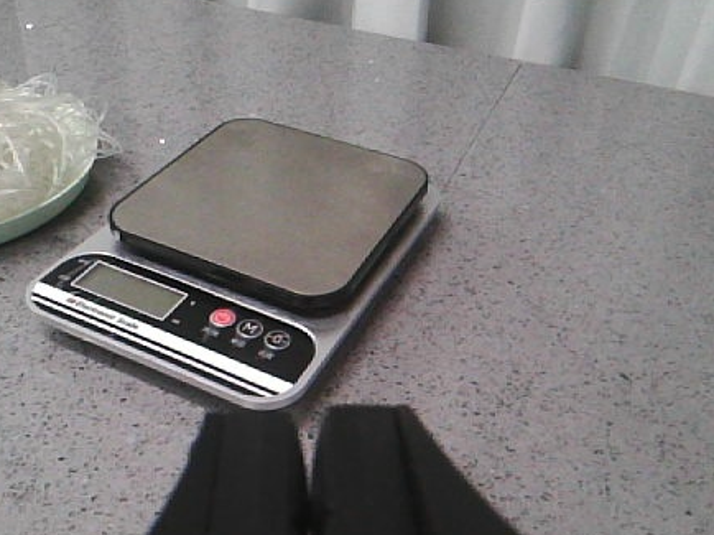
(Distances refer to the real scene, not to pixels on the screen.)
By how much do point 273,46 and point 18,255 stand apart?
34.3 cm

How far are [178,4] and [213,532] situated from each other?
755 mm

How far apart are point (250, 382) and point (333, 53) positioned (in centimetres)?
42.2

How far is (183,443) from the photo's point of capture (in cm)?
34.3

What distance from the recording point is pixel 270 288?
0.378 metres

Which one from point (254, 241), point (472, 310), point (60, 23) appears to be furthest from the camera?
point (60, 23)

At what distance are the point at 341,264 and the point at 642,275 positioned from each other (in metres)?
0.184

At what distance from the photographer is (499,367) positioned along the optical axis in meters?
0.401

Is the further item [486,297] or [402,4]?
[402,4]

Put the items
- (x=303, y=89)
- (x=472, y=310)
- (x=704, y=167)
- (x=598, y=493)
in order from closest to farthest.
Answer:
1. (x=598, y=493)
2. (x=472, y=310)
3. (x=704, y=167)
4. (x=303, y=89)

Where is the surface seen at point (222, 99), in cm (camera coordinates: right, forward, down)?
(-10.2, 61.0, -12.8)

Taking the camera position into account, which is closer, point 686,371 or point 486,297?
point 686,371

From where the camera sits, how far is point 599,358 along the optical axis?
16.28 inches

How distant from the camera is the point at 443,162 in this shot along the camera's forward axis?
560mm

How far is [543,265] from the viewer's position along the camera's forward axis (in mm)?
472

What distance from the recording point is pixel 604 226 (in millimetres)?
511

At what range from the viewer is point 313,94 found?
0.631 metres

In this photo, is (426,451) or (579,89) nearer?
(426,451)

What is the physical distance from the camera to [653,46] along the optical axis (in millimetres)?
700

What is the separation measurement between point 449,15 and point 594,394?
1.491ft

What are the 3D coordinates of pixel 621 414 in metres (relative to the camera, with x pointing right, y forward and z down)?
(0.119, 0.384, 0.066)

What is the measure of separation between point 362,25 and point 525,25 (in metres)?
0.150

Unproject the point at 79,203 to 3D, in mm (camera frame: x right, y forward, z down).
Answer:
(-168, 480, -39)
